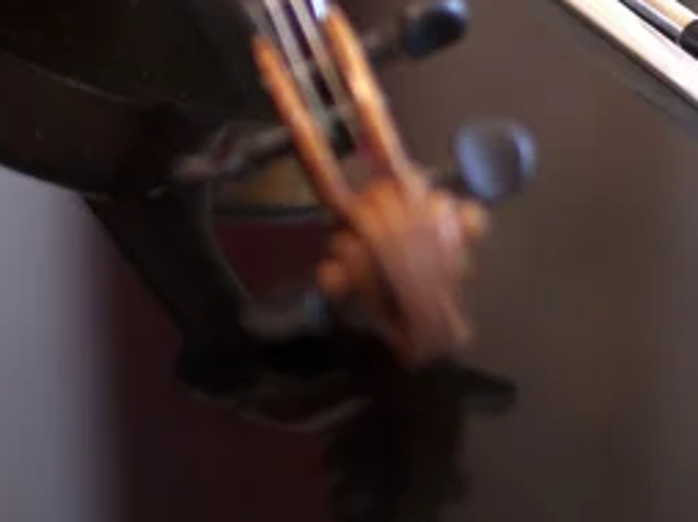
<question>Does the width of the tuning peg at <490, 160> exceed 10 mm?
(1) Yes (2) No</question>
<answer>(1)</answer>
